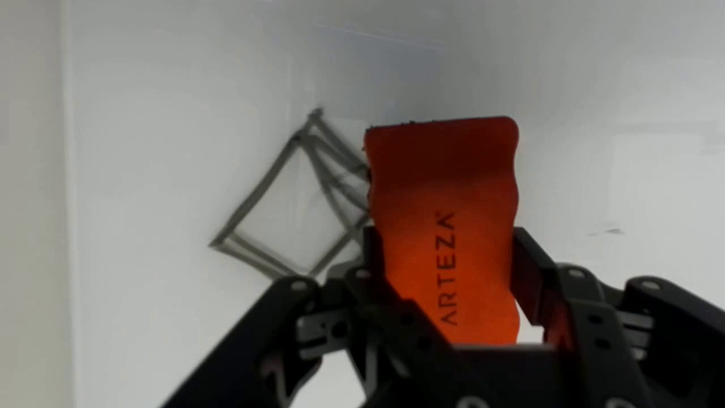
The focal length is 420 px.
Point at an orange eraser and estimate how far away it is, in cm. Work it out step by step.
Position in the image: (441, 175)
Endpoints: (377, 231), (511, 230)
Size in the image = √((511 - 377)² + (231 - 230)²) = 134 px
Real size ≈ 5.1 cm
Distance from the camera = focal length · real size / size in the image = 420 · 5.1 / 134 = 16.0 cm
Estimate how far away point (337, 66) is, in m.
0.210
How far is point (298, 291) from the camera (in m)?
0.114
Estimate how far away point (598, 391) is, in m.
0.073
